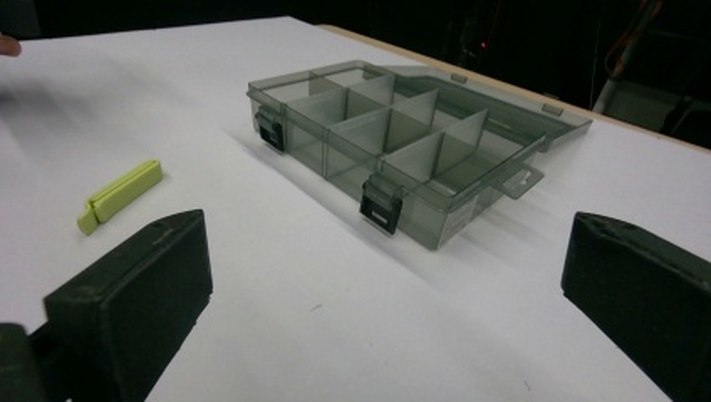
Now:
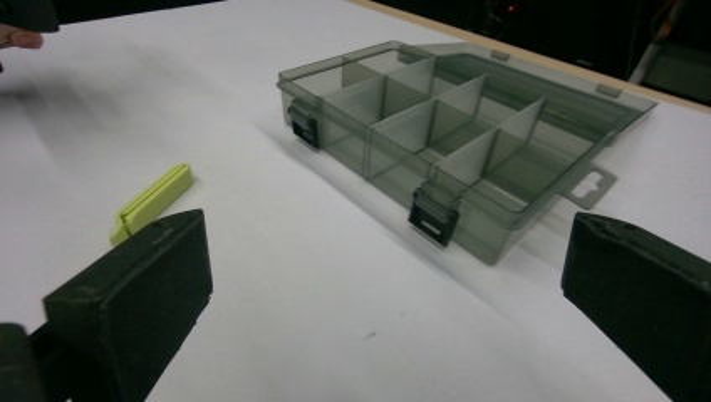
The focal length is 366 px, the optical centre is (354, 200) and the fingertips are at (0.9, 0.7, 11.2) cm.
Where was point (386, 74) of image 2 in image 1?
[347, 87]
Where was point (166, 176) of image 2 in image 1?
[136, 170]
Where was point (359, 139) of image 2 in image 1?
[318, 141]
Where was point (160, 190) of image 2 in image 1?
[129, 181]
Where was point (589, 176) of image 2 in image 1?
[519, 173]
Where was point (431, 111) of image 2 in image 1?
[386, 118]
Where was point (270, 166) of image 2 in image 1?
[237, 166]
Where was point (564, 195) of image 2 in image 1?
[496, 187]
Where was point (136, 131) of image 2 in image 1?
[109, 132]
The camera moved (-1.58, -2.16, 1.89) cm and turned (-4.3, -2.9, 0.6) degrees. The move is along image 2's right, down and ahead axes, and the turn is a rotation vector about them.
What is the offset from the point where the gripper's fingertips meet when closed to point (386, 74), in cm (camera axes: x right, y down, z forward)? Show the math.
In image 1: (347, 87)
Lens distortion: small
With the camera's turn undone = (347, 87) rotated by (4.3, 2.9, -0.6) degrees = (364, 56)
Shift in x = 364 - 386 = -22 px
Pixels from centre = 364 - 354 = 10 px
Depth = (focal length * move right - pixels from centre * move ahead) / shift = (366 * (-1.58) - 10 * 1.89) / (-22) = (-578.28 - 18.9) / (-22) = -597.18 / (-22) = 27.1 cm
Right of the camera = (x - centre x) * depth / focal length = (386 - 354) * 27.1 / 366 = 2.4 cm
Down from the camera = (y - centre y) * depth / focal length = (74 - 200) * 27.1 / 366 = -9.3 cm
Offset = (right, down, depth) - fingertips = (2.4, -9.3, 27.1) - (0.9, 0.7, 11.2) = (1.5, -10.0, 15.9) cm
Would closing now pinch that exact spot? no
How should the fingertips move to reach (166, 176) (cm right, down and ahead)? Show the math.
In image 1: (136, 170)
Lens distortion: small
With the camera's turn undone = (136, 170) rotated by (4.3, 2.9, -0.6) degrees = (158, 146)
Shift in y = 146 - 176 = -30 px
Pixels from centre = 146 - 200 = -54 px
Depth = (focal length * move down - pixels from centre * move ahead) / shift = (366 * (-2.16) - (-54) * 1.89) / (-30) = (-790.56 - (-102.06)) / (-30) = -688.5 / (-30) = 22.9 cm
Right of the camera = (x - centre x) * depth / focal length = (166 - 354) * 22.9 / 366 = -11.8 cm
Down from the camera = (y - centre y) * depth / focal length = (176 - 200) * 22.9 / 366 = -1.5 cm
Offset = (right, down, depth) - fingertips = (-11.8, -1.5, 22.9) - (0.9, 0.7, 11.2) = (-12.7, -2.2, 11.7) cm
Would closing now pinch that exact spot? no
